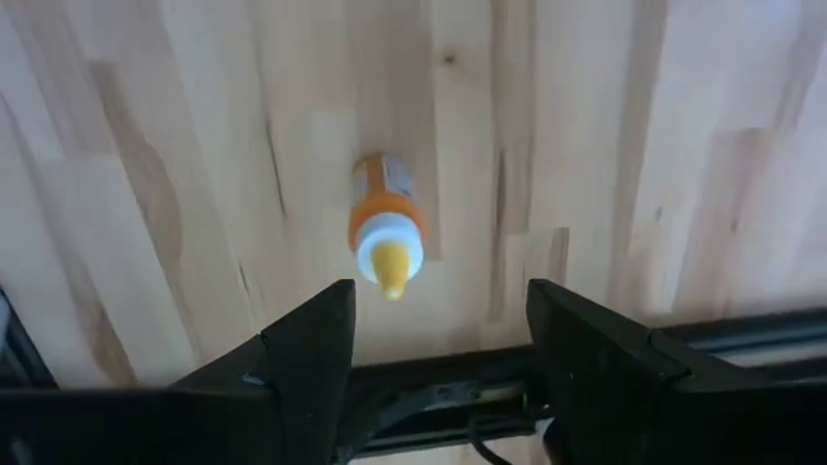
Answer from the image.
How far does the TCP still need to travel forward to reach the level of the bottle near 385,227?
Approx. 62 millimeters.
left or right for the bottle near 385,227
Left.
